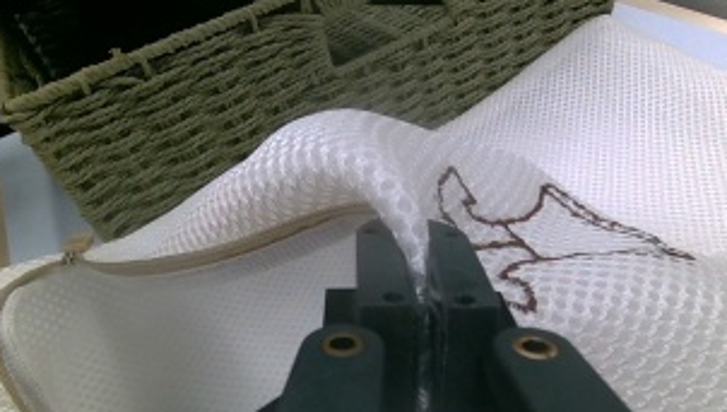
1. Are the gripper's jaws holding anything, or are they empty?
They are holding a pinched fold of the white mesh fabric.
2. How far away from the viewer does the spot at pixel (x=422, y=365) sit? In cm, please.
8.6 centimetres
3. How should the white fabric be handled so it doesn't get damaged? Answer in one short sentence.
Grip a fold of it gently and lift slowly so the mesh doesn't snag or tear.
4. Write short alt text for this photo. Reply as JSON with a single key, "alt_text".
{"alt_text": "A robot gripper pinching white mesh fabric with dark stitched lines, in front of a green woven basket"}
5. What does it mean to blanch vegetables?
Boil them briefly, then cool them in ice water.
6. I want to know how far the basket located at (x=213, y=97) is from the camera. In cm, please.
26.3 centimetres
